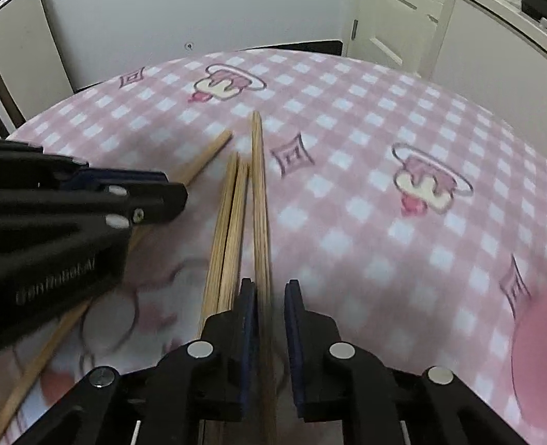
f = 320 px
I need to know: is the spot at column 344, row 13 nearer the camera than the spot at column 294, row 142 is? Return a boolean.
Answer:
false
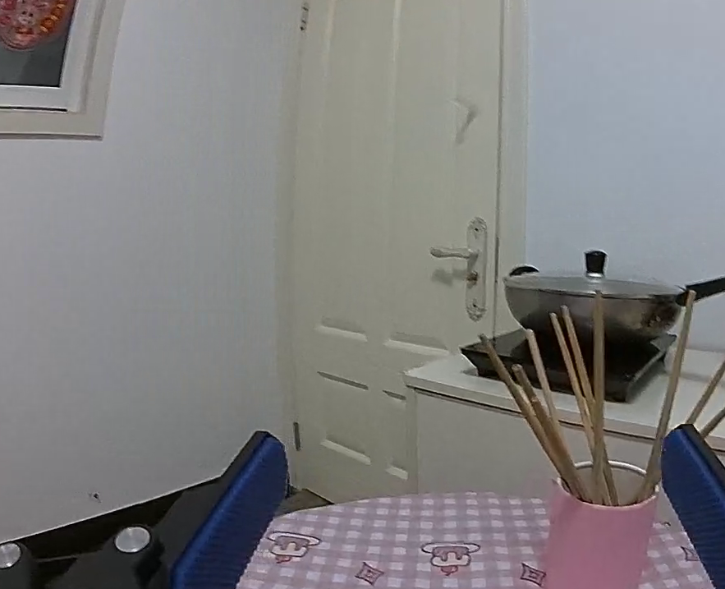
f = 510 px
I need to know: is the spot at column 636, row 322 nearer the camera than the spot at column 349, row 89 is? Return a boolean.
Answer:
true
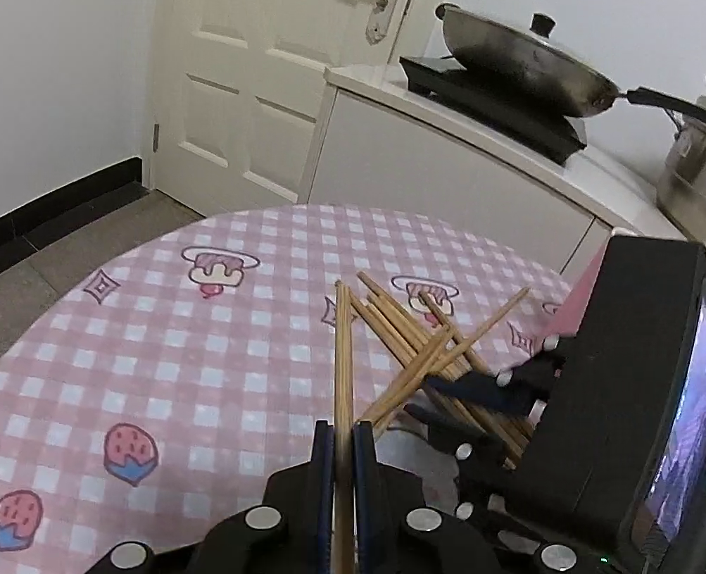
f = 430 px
I need to know: is the spot at column 208, row 460 nearer the camera than the spot at column 275, row 362 is? Return a boolean.
Answer:
true
